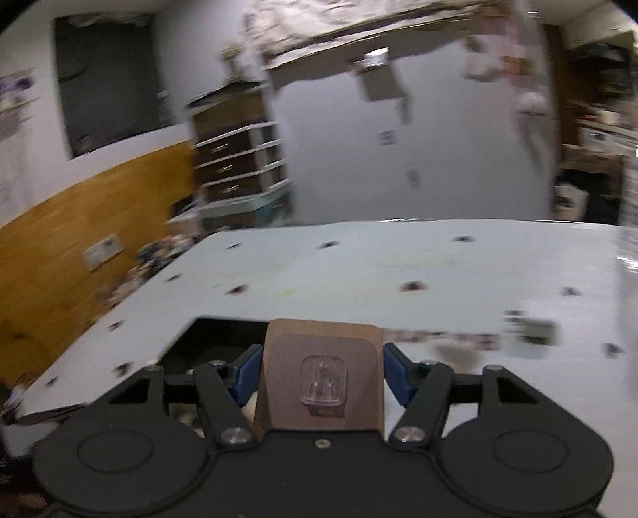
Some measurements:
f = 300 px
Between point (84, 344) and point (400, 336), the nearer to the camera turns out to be point (400, 336).
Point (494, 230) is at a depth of 48.3 cm.
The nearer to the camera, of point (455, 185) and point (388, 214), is point (455, 185).
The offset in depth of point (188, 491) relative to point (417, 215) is -109.4 cm.
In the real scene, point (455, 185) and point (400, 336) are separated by 90.4 cm, point to point.
